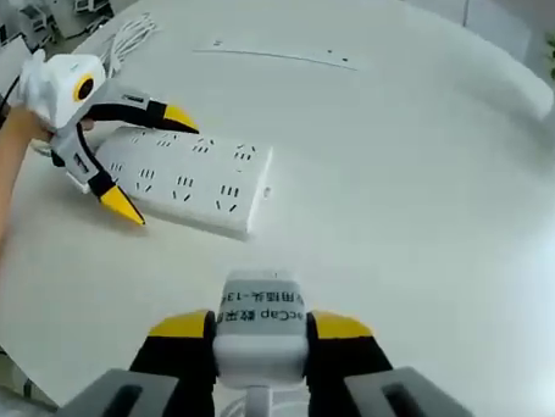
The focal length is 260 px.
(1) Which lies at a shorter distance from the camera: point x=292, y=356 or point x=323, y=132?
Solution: point x=292, y=356
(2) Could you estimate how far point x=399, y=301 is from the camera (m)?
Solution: 0.193
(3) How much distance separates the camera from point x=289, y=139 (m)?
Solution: 0.259
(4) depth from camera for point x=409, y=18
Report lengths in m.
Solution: 0.457
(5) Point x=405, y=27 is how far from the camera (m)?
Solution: 0.423
